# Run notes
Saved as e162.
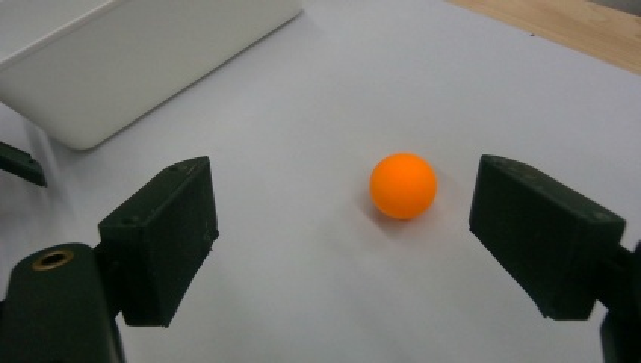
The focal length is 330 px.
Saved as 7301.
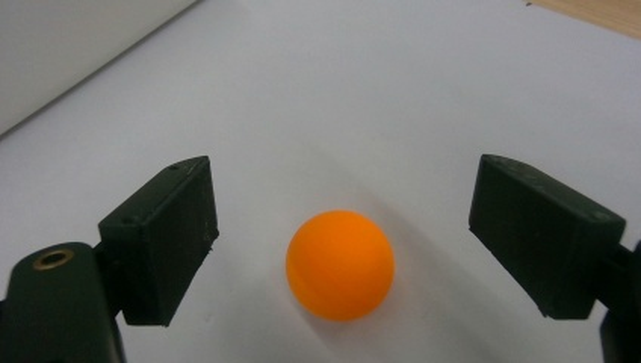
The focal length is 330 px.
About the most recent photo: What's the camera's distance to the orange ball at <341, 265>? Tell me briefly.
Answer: 11 cm.
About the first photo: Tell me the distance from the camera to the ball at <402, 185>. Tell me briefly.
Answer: Approximately 19 cm.
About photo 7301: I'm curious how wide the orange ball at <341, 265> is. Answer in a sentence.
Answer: I'd put it at 4 cm.
